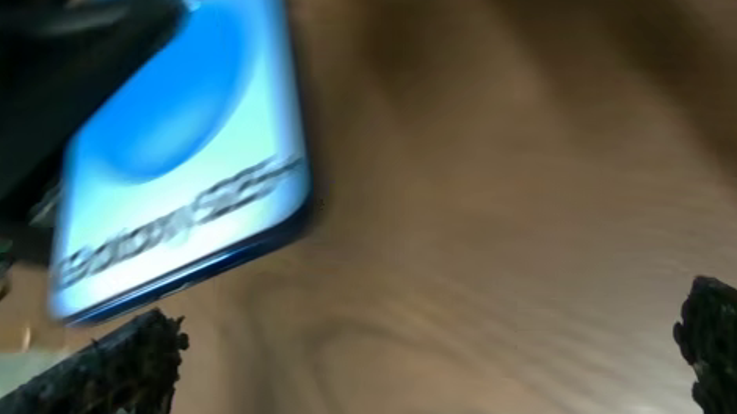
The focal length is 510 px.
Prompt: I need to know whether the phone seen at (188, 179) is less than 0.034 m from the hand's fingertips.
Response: no

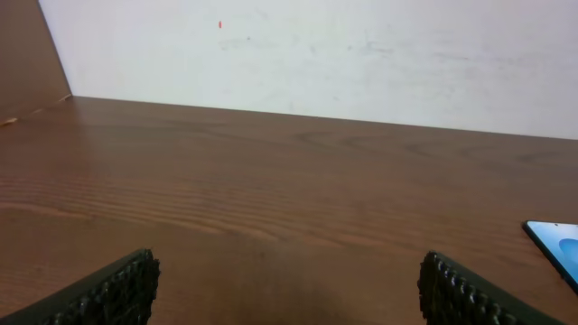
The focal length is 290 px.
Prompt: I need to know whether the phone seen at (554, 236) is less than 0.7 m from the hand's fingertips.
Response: yes

